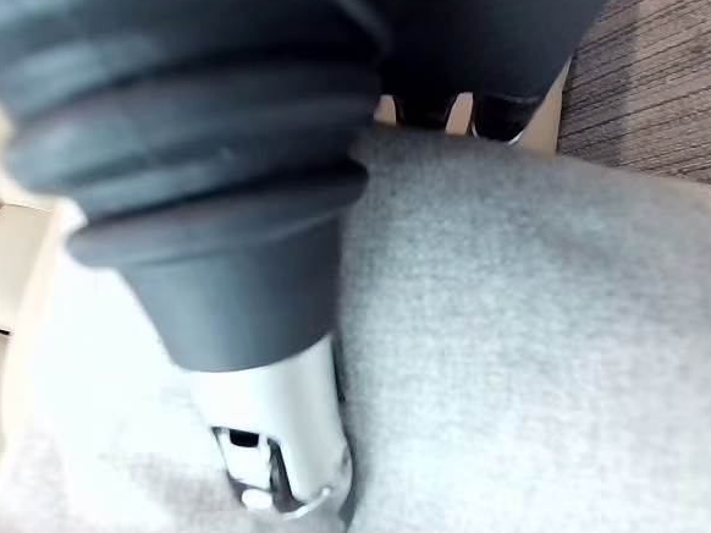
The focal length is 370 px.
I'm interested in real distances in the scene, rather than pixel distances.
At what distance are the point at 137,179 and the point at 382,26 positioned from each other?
5.3 centimetres

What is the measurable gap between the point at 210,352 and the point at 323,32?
67 millimetres

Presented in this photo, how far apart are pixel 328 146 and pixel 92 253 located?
0.167 feet

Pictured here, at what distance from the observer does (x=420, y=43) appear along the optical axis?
0.09m

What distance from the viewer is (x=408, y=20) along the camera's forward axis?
0.08 m

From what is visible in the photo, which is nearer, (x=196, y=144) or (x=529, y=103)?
(x=196, y=144)

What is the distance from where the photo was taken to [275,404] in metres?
0.08

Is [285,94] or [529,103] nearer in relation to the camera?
[285,94]

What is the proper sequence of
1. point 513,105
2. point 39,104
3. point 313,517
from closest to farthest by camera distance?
1. point 39,104
2. point 313,517
3. point 513,105

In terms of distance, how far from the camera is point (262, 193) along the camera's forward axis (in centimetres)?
6.6

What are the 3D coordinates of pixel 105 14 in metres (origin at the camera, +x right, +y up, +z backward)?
(-0.039, 0.039, -0.059)

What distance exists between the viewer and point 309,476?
0.09 m

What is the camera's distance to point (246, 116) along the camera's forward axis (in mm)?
62

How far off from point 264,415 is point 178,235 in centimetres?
4.4

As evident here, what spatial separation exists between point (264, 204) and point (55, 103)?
37mm

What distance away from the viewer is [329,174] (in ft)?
0.24

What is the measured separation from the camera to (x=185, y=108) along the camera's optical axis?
0.196 feet

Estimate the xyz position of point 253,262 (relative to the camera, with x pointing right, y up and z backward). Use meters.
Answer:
(-0.019, 0.001, -0.070)

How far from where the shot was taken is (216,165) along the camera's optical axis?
0.06 meters

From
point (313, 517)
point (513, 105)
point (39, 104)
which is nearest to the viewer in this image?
point (39, 104)

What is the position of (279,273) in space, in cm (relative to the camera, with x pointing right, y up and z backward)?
(-1.5, -0.1, -7.3)

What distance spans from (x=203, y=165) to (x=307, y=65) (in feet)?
0.08

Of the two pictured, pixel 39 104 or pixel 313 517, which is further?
pixel 313 517
